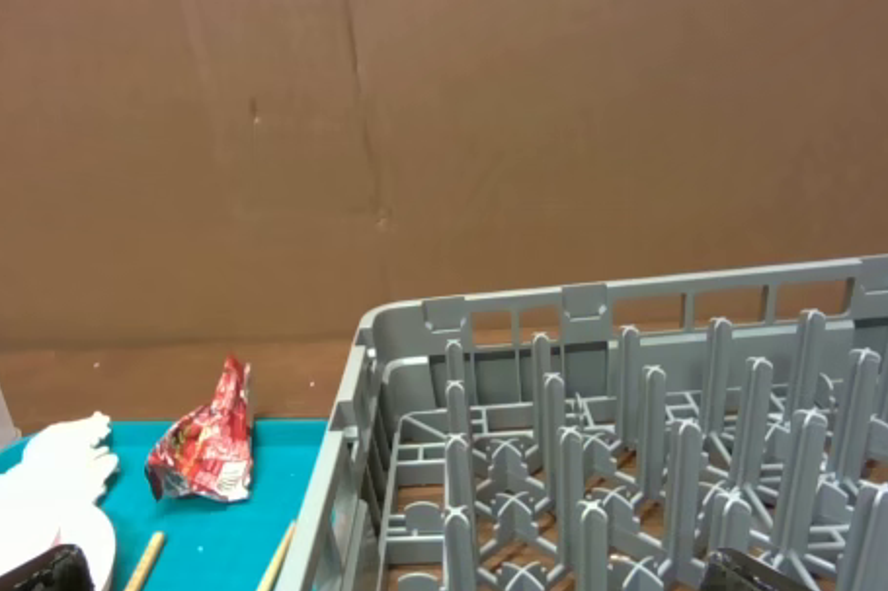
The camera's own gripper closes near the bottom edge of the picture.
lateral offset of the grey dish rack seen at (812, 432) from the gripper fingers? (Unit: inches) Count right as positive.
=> 7.3
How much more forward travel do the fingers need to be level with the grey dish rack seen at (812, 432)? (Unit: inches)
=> 6.6
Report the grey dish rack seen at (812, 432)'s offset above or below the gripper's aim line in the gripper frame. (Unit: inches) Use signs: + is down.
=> 3.1
